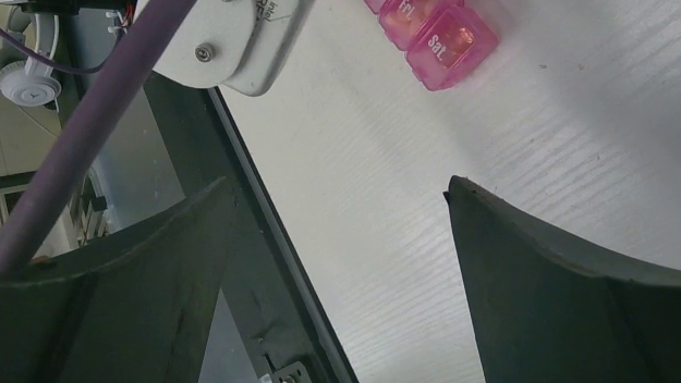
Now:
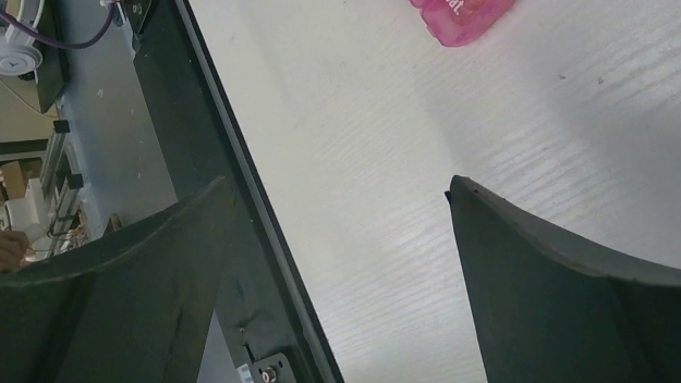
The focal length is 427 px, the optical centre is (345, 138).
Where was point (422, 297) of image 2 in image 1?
[428, 298]
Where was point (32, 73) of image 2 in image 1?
[53, 102]
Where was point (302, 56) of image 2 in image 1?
[295, 65]
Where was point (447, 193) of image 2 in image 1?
[445, 193]
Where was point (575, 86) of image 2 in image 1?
[558, 74]
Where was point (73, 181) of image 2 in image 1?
[97, 203]
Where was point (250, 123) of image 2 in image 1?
[252, 135]
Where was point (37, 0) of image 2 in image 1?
[52, 33]
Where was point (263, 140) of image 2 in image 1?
[266, 152]
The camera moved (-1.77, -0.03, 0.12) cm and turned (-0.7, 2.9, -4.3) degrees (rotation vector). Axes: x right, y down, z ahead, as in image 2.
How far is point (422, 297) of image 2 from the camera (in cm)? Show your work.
Same point in image 1: (428, 298)
Lens distortion: small
With the camera's turn undone = (428, 298) rotated by (0.7, -2.9, 4.3) degrees = (394, 296)
Disparity in x = 394 - 422 = -28 px
Pixels from centre = 394 - 345 = 49 px
Depth = (focal length · move right - pixels from centre · move ahead) / disparity = (427 · (-1.77) - 49 · 0.12) / (-28) = (-755.79 - 5.88) / (-28) = -761.67 / (-28) = 27.2 cm
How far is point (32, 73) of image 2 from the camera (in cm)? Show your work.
Same point in image 1: (53, 102)
Lens distortion: small
With the camera's turn undone = (53, 102) rotated by (0.7, -2.9, 4.3) degrees = (24, 72)
Disparity in x = 24 - 32 = -8 px, too small to triangulate
Depth ≈ 97.4 cm
